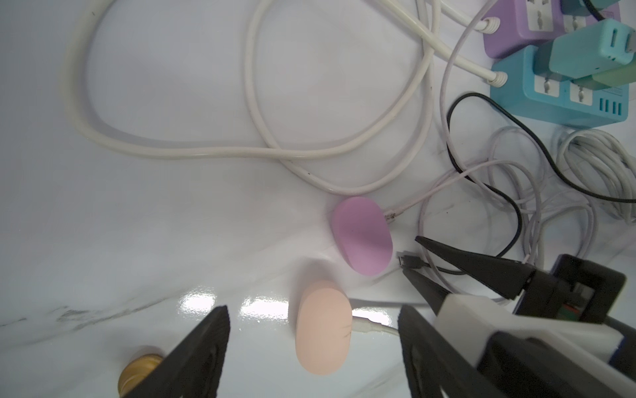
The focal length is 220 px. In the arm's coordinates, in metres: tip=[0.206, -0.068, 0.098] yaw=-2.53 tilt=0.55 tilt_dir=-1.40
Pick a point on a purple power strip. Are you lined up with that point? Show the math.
Purple power strip: at (509, 34)
Going straight down, the gripper lands at: (286, 263)
Offset right in the picture ≈ 0.209 m
Offset up in the picture ≈ 0.197 m
Picture right, in the arm's axes = (cos(yaw), sin(yaw)) = (cos(-2.53), sin(-2.53)) = (-0.819, -0.574)
Picture up, in the arm's axes = (-sin(yaw), cos(yaw)) = (0.574, -0.819)
Move = offset right × picture right + offset up × picture up = 0.209 × (-0.819, -0.574) + 0.197 × (0.574, -0.819) = (-0.058, -0.281) m
Target = tip + move = (0.206, -0.068) + (-0.058, -0.281) = (0.148, -0.349) m
Length of the move = √((-0.058)² + (-0.281)²) = 0.287 m
Lined up (within 0.02 m)? 0.287 ≥ 0.02, so no
